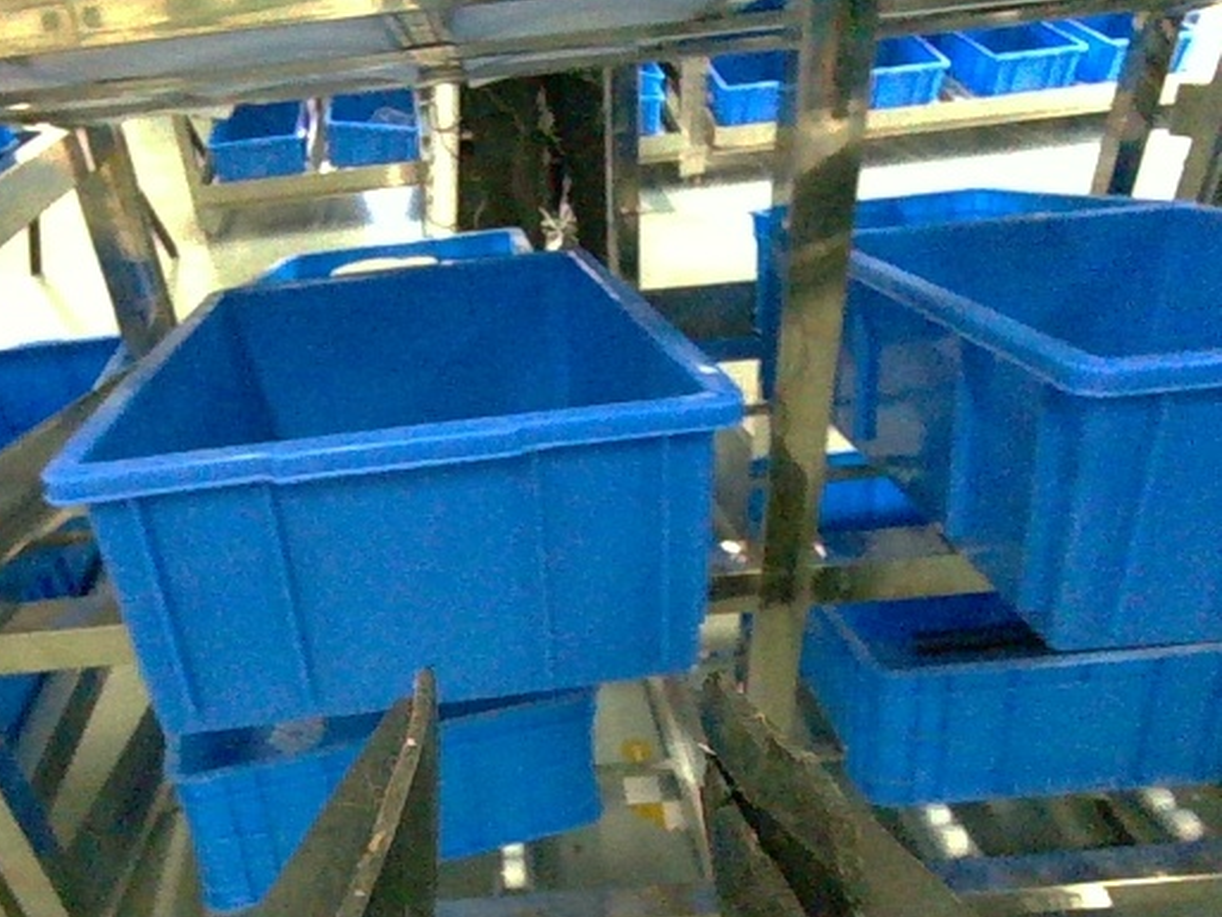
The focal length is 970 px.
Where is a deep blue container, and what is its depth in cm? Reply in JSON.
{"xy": [346, 487], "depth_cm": 47.4}
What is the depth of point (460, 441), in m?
0.463
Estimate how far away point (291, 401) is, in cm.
92.7
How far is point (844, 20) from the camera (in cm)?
48.3
